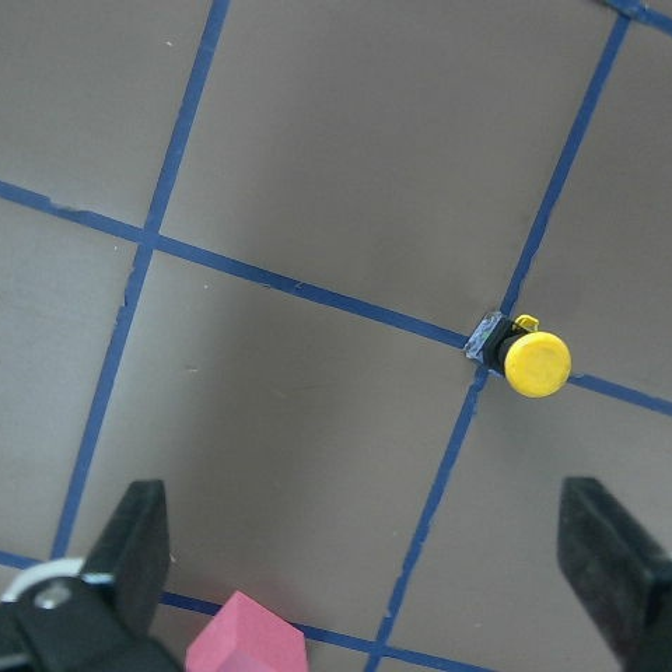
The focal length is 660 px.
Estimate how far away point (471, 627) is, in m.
0.486
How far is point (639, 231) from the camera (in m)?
0.438
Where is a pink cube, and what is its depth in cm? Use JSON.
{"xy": [245, 637], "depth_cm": 42.1}
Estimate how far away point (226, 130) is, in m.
0.402
